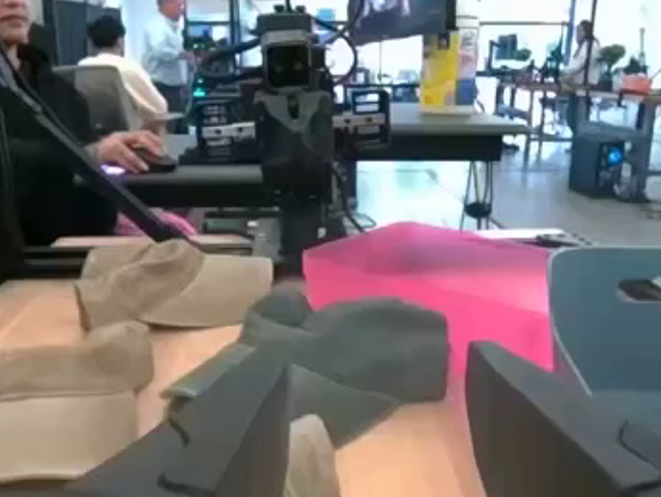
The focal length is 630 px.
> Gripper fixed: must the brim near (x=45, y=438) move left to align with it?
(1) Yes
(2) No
2
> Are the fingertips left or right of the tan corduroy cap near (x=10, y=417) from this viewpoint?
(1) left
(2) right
2
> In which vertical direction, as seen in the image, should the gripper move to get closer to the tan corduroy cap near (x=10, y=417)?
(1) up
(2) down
2
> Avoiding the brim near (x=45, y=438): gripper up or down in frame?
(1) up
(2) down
1
